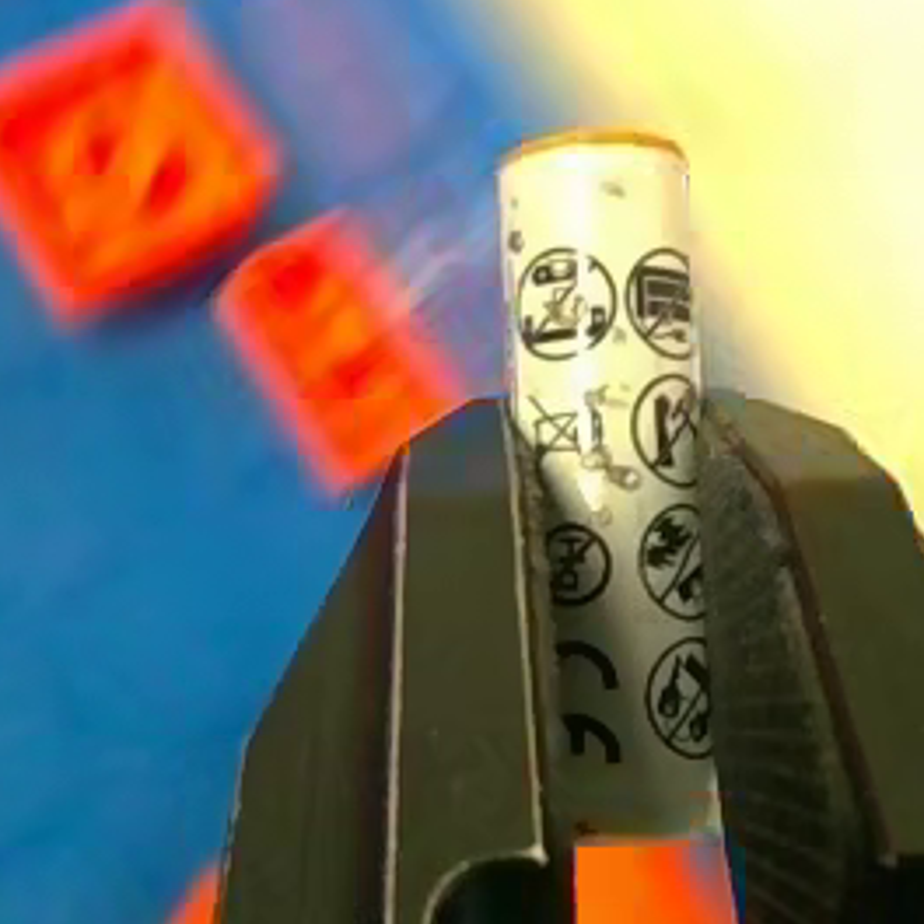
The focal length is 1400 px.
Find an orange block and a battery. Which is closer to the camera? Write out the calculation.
Orange block: pixel (313, 309), depth: about 19.5 cm
Battery: pixel (607, 386), depth: about 9.5 cm
Compare the depths: 9.5 < 19.5
Closer: battery
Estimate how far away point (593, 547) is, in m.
0.092
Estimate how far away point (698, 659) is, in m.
0.091
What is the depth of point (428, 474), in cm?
8.3
